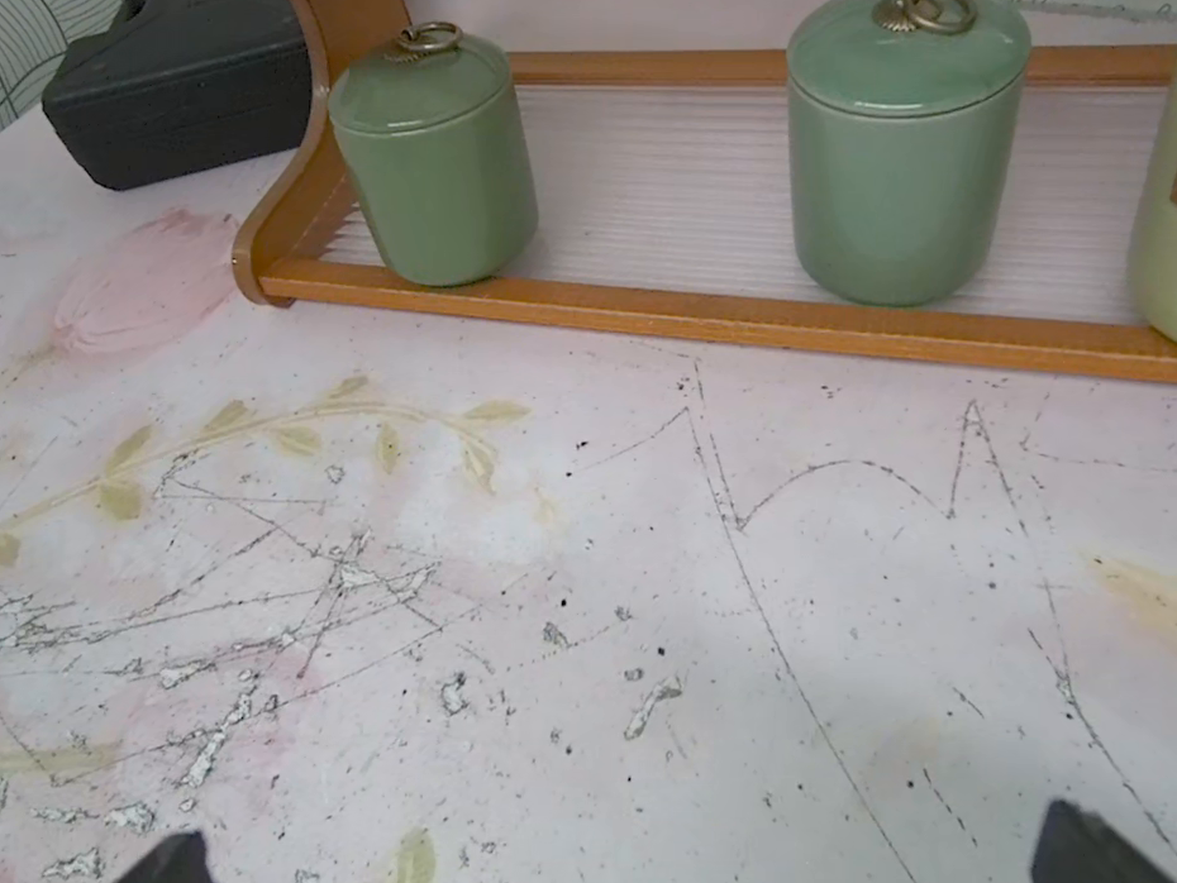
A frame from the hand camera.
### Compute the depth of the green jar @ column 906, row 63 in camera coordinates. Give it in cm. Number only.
27.4

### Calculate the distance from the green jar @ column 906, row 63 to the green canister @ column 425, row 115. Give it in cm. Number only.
17.2

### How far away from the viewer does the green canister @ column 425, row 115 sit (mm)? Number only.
320

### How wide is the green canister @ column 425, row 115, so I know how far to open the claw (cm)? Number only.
7.1

